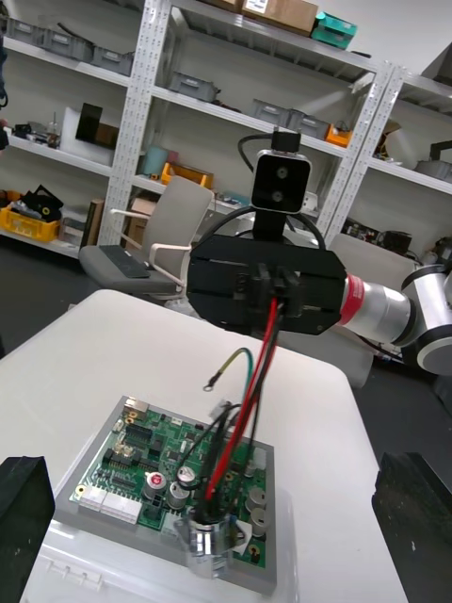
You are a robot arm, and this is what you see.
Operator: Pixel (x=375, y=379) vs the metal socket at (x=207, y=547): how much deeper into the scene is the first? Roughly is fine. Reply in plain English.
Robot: Pixel (x=375, y=379) is farther from the camera than the metal socket at (x=207, y=547) by 2.2 m.
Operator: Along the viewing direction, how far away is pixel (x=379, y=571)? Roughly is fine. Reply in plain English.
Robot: Pixel (x=379, y=571) appears at a camera distance of 0.5 m.
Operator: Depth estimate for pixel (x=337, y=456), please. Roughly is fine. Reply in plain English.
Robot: From the look of it, pixel (x=337, y=456) is 0.7 m from the camera.
